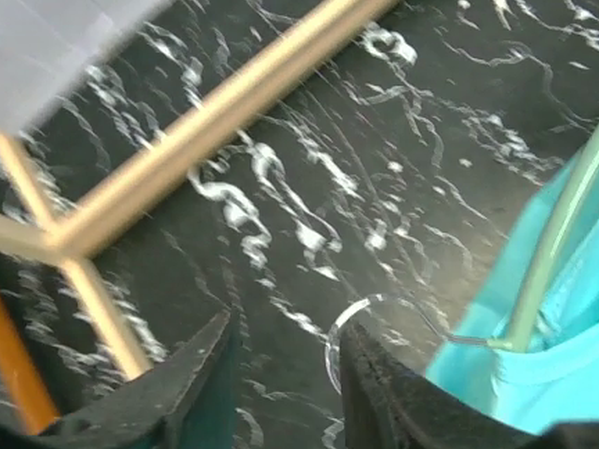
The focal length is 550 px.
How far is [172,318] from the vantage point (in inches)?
16.16

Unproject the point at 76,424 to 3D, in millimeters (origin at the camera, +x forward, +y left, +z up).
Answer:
(73, 31, -28)

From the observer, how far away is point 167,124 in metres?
0.458

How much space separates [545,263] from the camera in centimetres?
22.6

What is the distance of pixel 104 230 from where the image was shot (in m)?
0.421

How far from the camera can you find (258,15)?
1.518ft

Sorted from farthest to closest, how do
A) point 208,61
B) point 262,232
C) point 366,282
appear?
1. point 208,61
2. point 262,232
3. point 366,282

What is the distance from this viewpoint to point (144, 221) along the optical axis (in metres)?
0.438

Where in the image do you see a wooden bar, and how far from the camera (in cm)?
(276,78), 41.3 cm

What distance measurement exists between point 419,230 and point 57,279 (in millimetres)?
293

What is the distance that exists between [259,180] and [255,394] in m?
0.160

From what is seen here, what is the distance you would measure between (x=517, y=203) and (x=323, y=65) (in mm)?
181

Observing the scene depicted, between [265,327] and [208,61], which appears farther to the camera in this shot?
[208,61]

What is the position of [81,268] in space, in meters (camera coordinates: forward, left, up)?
(0.416, 0.169, -0.034)

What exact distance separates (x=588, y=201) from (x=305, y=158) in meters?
0.220

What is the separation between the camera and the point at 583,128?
37.4 centimetres

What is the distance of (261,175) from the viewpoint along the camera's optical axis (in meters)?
0.423

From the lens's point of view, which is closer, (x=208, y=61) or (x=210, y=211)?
(x=210, y=211)
